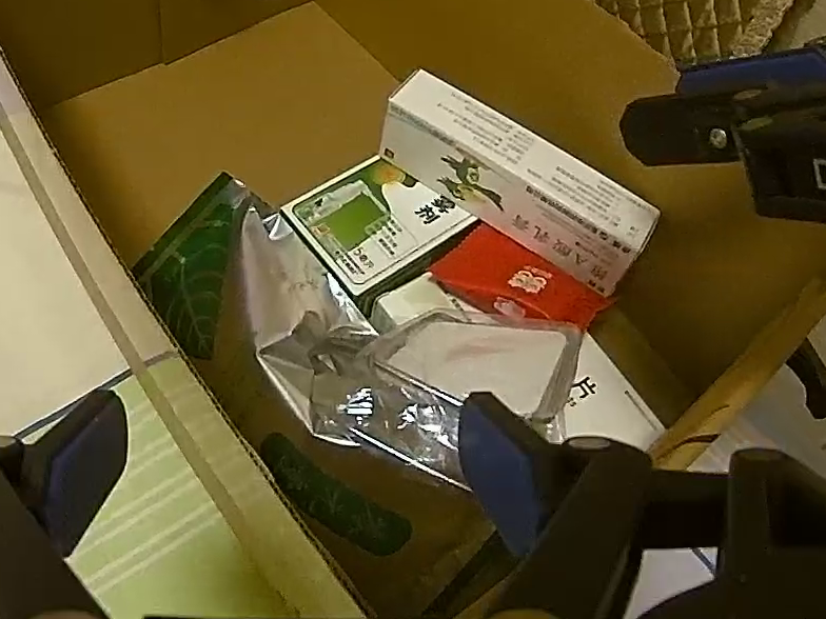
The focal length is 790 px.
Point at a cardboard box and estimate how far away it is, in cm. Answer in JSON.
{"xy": [526, 187], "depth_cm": 31.7}
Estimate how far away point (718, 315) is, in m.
0.29
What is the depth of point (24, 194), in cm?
38.1
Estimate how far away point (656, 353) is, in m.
0.33
